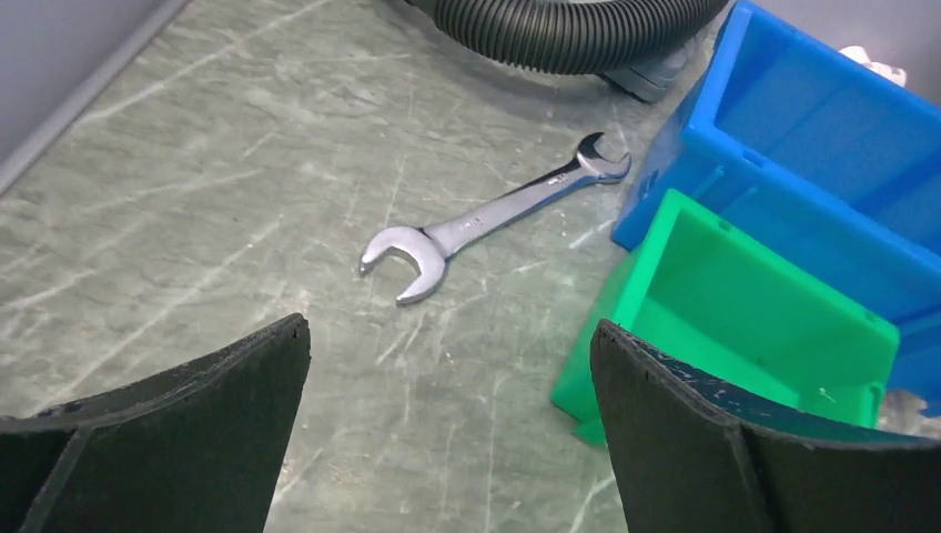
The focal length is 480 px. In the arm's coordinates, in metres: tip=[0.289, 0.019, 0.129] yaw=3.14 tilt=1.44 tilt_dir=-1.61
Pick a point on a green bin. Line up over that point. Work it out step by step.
Green bin: at (755, 311)
Where the gripper would land: (400, 416)
Offset right in the image ≈ 0.205 m
Offset up in the image ≈ 0.067 m
Image right, in the arm's axes = (cos(yaw), sin(yaw)) = (cos(3.14), sin(3.14)) = (-1.000, 0.002)
Image up, in the arm's axes = (-sin(yaw), cos(yaw)) = (-0.002, -1.000)
Move = offset right × image right + offset up × image up = 0.205 × (-1.000, 0.002) + 0.067 × (-0.002, -1.000) = (-0.205, -0.067) m
New position = tip + move = (0.289, 0.019) + (-0.205, -0.067) = (0.084, -0.048) m
Length of the move = √((-0.205)² + (-0.067)²) = 0.216 m
Lined up to begin with (within 0.02 m)? 0.216 ≥ 0.02, so no
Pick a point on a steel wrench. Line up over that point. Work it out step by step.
Steel wrench: at (488, 217)
Where the gripper would land: (400, 416)
Offset right in the image ≈ 0.045 m
Offset up in the image ≈ 0.127 m
Image right, in the arm's axes = (cos(yaw), sin(yaw)) = (cos(3.14), sin(3.14)) = (-1.000, 0.002)
Image up, in the arm's axes = (-sin(yaw), cos(yaw)) = (-0.002, -1.000)
Move = offset right × image right + offset up × image up = 0.045 × (-1.000, 0.002) + 0.127 × (-0.002, -1.000) = (-0.045, -0.127) m
New position = tip + move = (0.289, 0.019) + (-0.045, -0.127) = (0.244, -0.108) m
Length of the move = √((-0.045)² + (-0.127)²) = 0.135 m
Lined up to begin with (within 0.02 m)? 0.135 ≥ 0.02, so no
